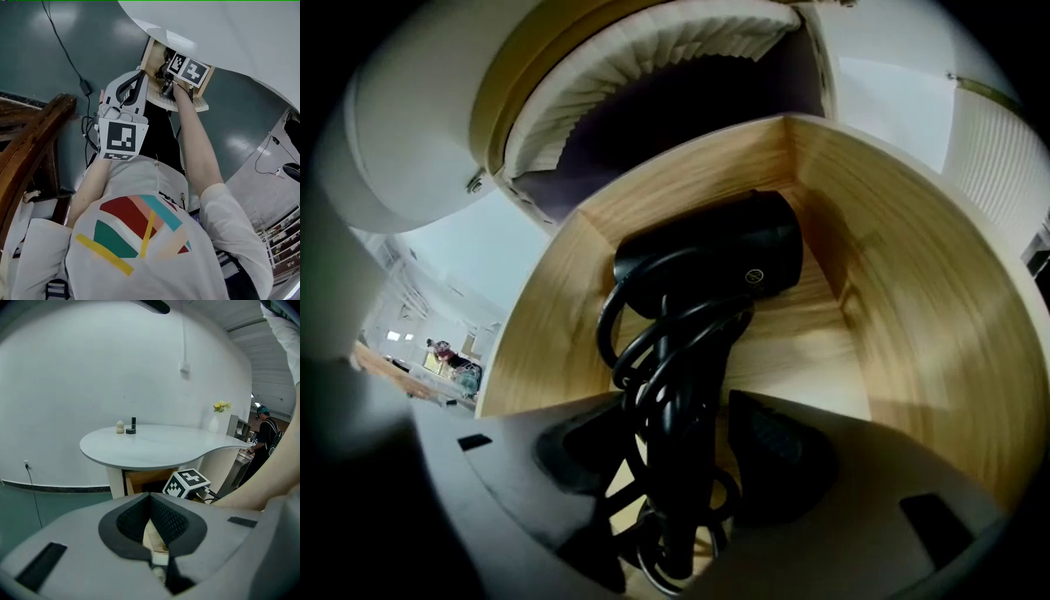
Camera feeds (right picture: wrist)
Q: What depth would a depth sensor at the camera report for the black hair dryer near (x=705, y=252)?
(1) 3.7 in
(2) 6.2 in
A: (1)
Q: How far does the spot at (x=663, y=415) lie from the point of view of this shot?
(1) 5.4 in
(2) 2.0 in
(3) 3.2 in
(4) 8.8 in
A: (3)
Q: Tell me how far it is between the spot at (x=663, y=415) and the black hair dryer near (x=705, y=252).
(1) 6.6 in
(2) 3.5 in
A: (2)
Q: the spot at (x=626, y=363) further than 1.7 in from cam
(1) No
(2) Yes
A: (2)
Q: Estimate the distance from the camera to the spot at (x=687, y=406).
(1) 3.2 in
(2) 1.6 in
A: (1)
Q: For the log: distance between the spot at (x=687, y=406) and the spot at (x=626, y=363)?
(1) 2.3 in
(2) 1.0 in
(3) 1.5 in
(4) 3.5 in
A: (3)
